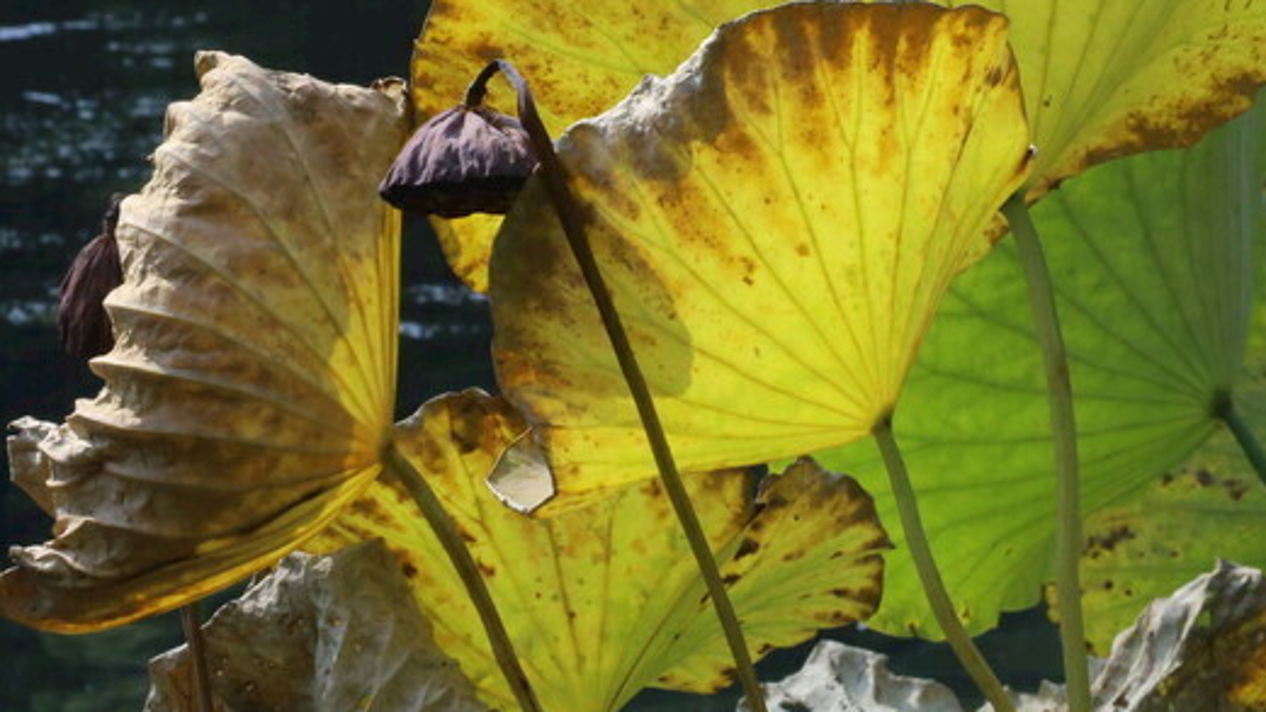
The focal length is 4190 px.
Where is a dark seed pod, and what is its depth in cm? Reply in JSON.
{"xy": [91, 292], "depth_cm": 214.7}
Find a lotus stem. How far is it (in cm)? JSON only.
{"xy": [662, 470], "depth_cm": 209.5}
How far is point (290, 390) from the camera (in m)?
2.10
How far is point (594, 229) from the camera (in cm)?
209.9
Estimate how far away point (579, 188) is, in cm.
208.8
